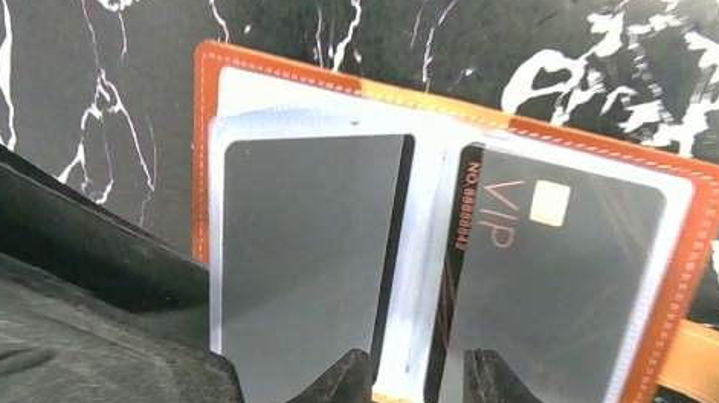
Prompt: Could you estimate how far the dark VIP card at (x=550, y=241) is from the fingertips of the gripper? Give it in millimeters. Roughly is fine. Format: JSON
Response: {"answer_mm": 48}

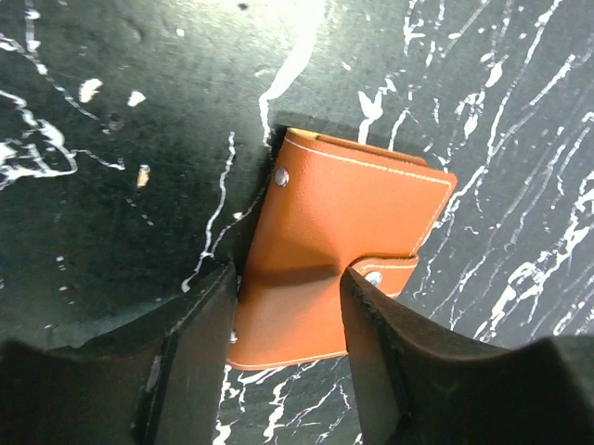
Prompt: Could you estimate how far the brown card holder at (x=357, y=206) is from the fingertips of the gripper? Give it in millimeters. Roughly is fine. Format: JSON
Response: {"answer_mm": 39}

